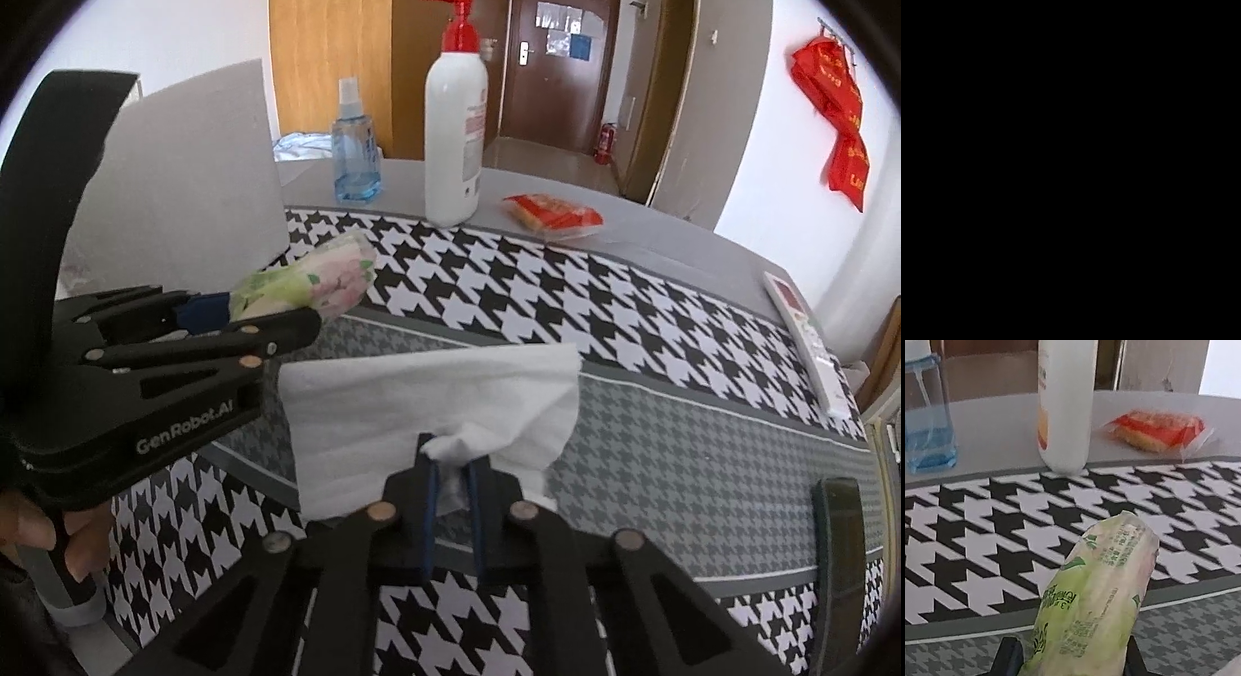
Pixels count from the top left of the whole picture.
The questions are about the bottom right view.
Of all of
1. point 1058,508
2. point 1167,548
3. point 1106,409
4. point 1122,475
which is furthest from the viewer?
point 1106,409

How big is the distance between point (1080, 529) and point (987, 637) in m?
0.087

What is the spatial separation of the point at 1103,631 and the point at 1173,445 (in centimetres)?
20.6

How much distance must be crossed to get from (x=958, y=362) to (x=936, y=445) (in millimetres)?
3354

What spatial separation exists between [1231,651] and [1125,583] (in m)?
0.084

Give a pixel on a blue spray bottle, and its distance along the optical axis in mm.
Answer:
(923,417), 227 mm

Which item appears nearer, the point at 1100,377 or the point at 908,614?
the point at 908,614

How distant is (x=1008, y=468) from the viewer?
0.257 meters

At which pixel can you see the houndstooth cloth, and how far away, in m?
(1206, 513), 0.230 m

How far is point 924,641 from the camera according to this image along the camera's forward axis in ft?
0.471

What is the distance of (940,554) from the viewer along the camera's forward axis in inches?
7.37

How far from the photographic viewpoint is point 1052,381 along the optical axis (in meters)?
0.213

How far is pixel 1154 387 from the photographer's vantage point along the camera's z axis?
160.5 centimetres

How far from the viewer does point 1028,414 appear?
0.335 m

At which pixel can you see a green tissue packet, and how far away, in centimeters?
[1093,621], 9.7 centimeters

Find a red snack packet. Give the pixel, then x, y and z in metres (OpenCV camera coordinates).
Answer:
[1158,429], at (0.071, -0.066, 0.281)

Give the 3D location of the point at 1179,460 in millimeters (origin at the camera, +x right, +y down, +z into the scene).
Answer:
(87, -40, 279)

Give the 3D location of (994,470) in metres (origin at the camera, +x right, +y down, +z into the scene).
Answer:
(-0.058, -0.029, 0.254)

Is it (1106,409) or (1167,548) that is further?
(1106,409)

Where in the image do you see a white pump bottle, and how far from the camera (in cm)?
(1068,360), 20.3 cm

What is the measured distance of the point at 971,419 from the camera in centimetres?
32.1

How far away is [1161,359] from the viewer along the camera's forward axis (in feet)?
4.900
